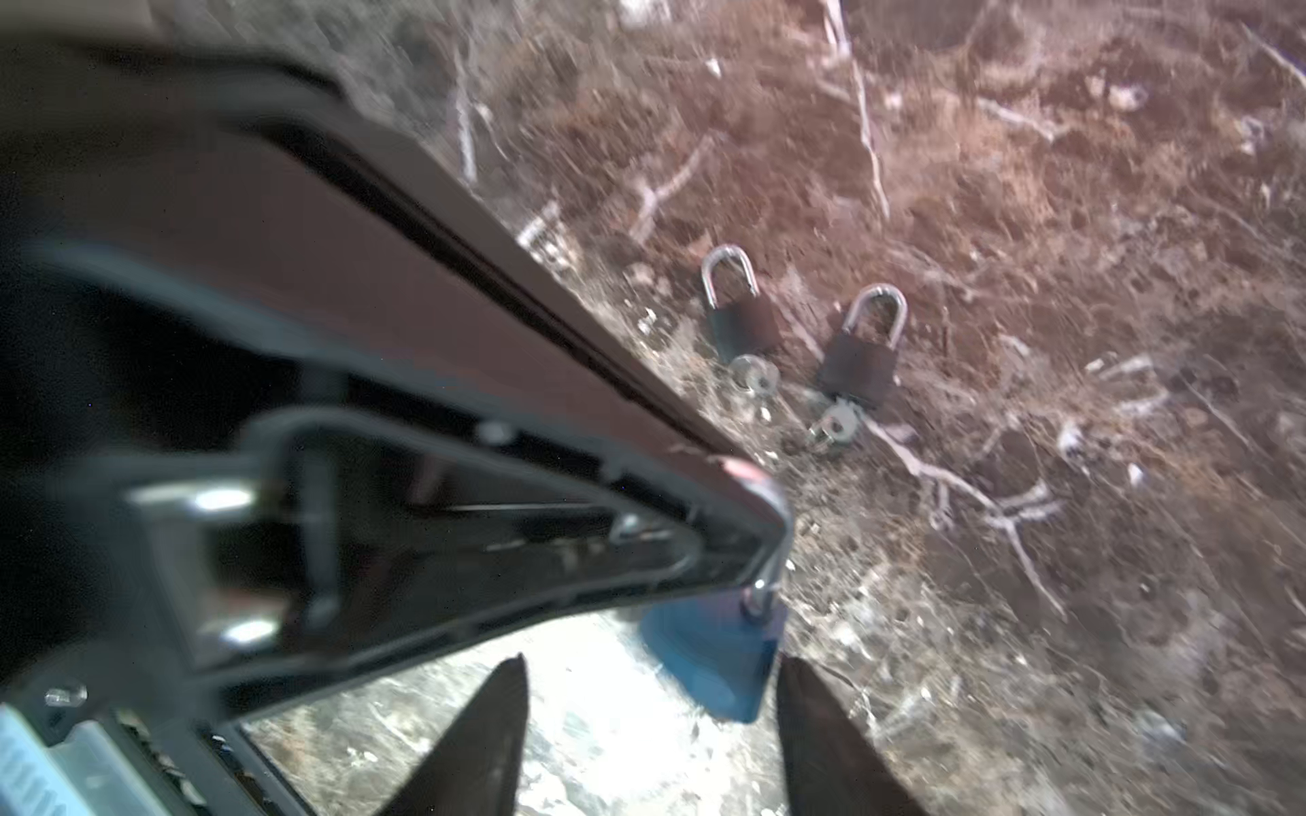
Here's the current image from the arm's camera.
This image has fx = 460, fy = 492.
The breadth of the black padlock seen at <854, 375> is about 0.029 meters.
Measured in 3D, the distance from the shackle seen at <728, 250> to the black padlock seen at <854, 375> is 0.090 meters.
Measured end to end, the black padlock seen at <854, 375> is approximately 0.063 meters.
Seen from the camera, the shackle seen at <728, 250> lies at a depth of 0.245 meters.
